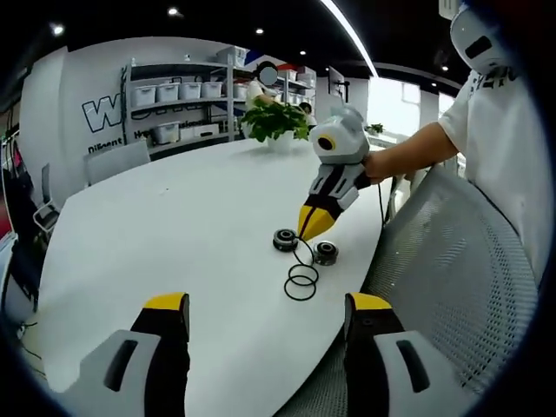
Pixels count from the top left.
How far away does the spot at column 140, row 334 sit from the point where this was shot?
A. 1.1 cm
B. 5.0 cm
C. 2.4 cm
B
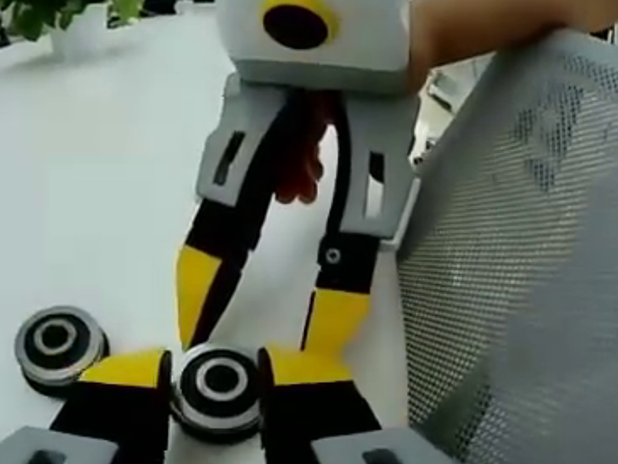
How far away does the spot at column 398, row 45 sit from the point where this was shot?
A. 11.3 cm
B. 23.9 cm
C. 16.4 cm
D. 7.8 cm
A
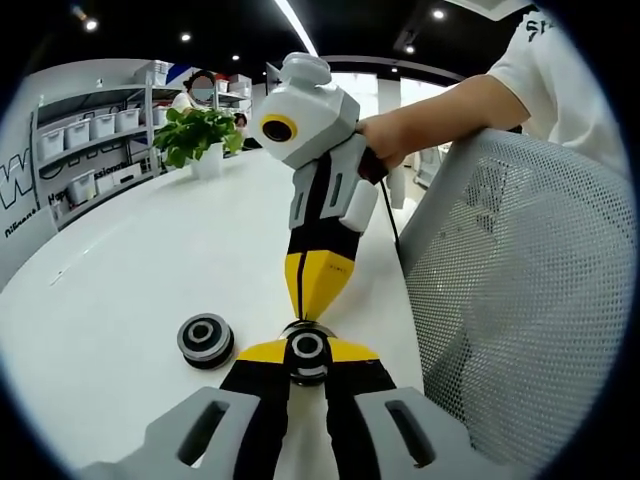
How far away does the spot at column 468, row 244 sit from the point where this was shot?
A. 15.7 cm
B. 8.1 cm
A
